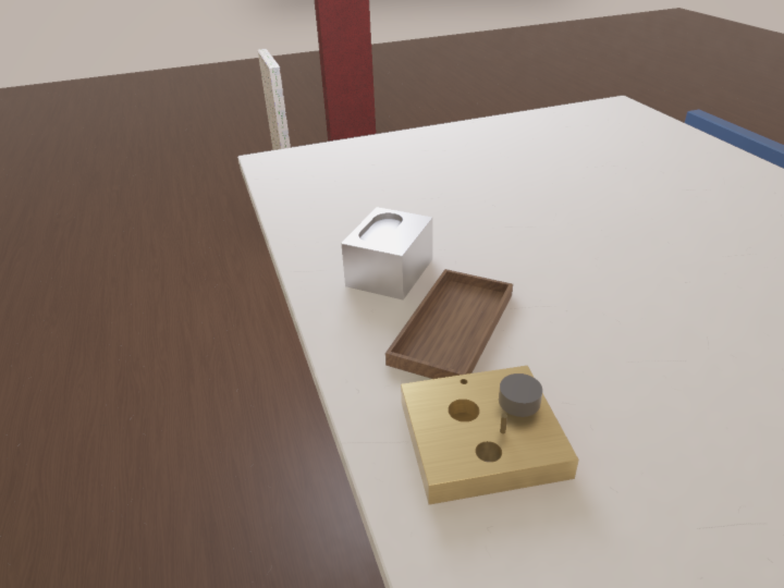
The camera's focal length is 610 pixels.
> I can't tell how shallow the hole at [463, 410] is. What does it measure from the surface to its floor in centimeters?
2.1 centimeters.
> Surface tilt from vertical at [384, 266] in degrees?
0 degrees.
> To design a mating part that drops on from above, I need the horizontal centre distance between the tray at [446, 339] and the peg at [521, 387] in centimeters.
16.9 centimeters.
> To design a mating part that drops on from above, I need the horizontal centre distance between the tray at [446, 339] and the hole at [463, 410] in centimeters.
17.1 centimeters.
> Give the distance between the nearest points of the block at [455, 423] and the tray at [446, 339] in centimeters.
0.8 centimeters.
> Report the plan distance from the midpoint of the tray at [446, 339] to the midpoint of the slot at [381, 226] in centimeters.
16.9 centimeters.
